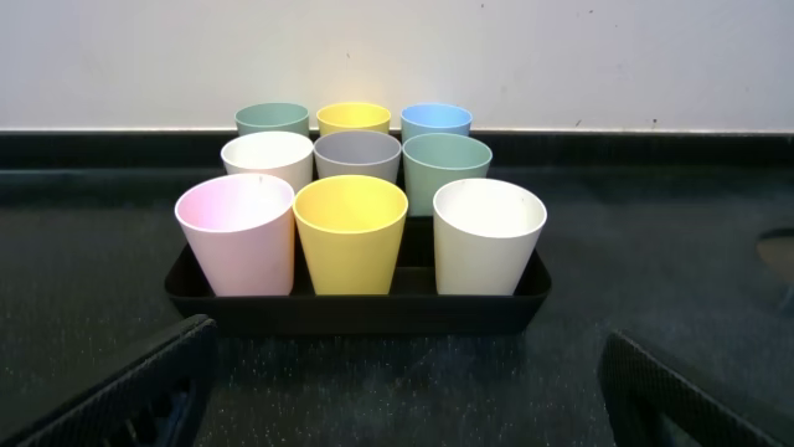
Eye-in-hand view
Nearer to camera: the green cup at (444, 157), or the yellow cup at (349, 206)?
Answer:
yellow cup
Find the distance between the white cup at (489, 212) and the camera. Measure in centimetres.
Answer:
30.2
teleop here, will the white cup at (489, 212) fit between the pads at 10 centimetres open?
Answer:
yes
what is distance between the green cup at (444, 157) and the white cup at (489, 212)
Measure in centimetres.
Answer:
8.7
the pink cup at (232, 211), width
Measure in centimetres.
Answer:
6.5
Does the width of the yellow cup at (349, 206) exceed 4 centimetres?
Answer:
yes
